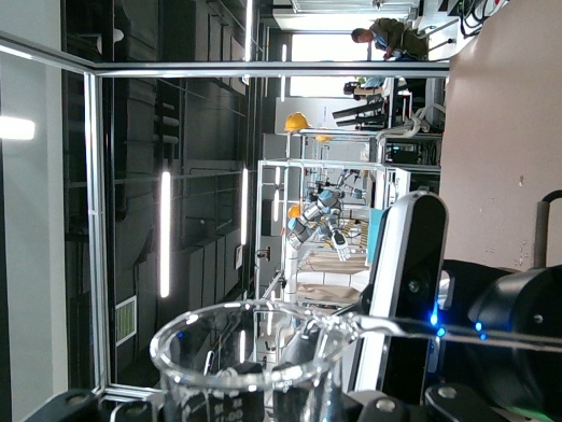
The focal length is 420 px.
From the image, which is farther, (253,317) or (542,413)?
(542,413)

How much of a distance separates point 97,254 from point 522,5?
1.397 metres

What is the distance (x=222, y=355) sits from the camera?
13.1 centimetres

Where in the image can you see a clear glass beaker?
(246, 378)

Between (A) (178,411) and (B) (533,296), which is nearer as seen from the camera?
(A) (178,411)

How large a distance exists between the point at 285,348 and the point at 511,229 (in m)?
0.652

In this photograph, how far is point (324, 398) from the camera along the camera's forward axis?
0.101 m

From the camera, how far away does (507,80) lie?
722 mm

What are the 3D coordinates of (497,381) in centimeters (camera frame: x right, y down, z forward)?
(10.9, 8.6, 20.2)

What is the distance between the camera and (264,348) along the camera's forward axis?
13.6 centimetres

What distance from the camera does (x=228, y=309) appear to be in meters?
0.136

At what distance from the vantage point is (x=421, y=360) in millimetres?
213

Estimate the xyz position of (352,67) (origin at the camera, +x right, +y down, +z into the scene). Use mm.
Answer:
(215, -430, 1236)

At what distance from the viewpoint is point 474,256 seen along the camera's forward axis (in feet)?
2.806

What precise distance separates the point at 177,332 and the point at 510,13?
2.756 ft

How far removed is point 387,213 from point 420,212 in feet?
0.094

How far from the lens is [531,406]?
0.618ft

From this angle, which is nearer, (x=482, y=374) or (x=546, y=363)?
(x=546, y=363)
